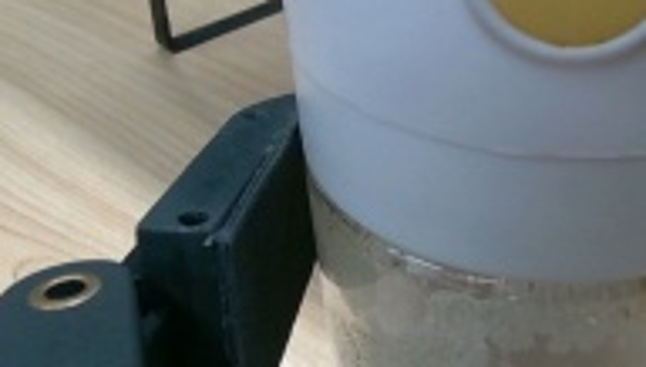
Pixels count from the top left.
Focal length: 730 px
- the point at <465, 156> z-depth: 62 millimeters.
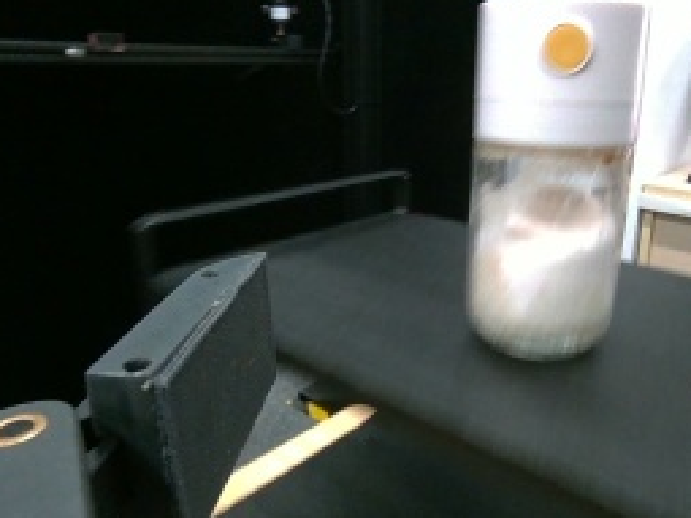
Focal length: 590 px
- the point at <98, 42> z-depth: 1220 millimeters.
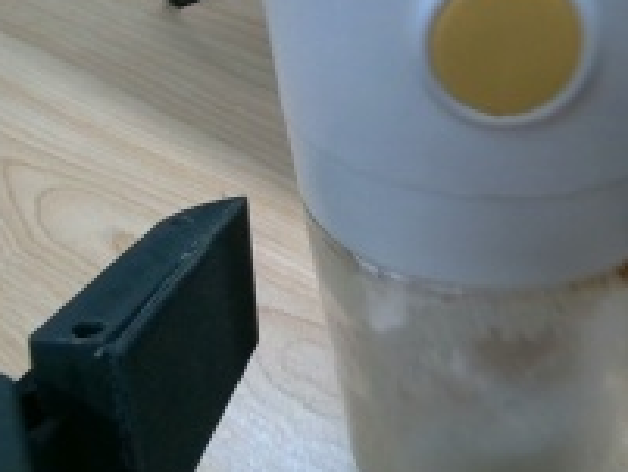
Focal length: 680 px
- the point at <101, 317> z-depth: 75 millimeters.
